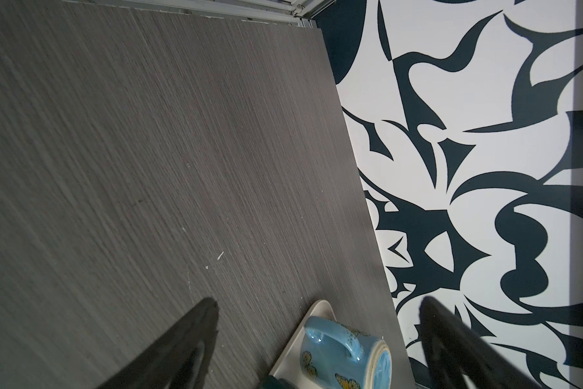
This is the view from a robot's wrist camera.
Operator: If the gripper pushed the glossy mug sideways away from itself, which way would the glossy mug slide, left or right, from the camera's view?
Robot: Right
Operator: When laying out callouts, which side of the glossy mug, left or right, is farther from the gripper?
Robot: Right
